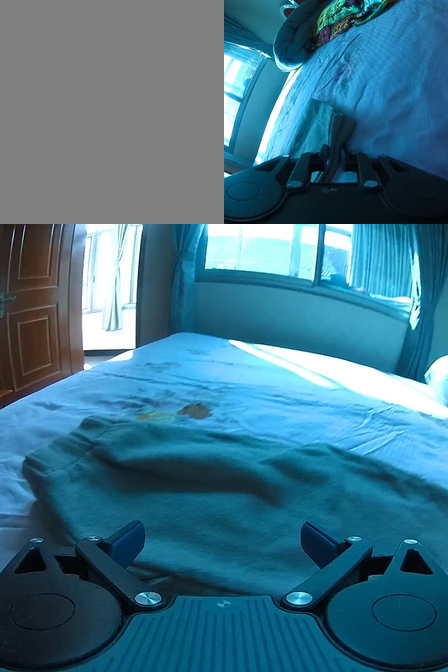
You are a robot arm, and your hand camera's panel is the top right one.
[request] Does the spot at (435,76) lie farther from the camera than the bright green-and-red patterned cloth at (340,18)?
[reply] nope
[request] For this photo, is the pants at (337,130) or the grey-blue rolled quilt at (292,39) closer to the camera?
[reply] pants
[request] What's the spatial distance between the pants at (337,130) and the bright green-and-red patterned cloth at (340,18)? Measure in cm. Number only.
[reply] 42.3
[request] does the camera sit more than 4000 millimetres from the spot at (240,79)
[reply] nope
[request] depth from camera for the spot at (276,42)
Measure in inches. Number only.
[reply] 24.5
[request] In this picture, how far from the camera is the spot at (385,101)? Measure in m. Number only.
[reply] 0.127
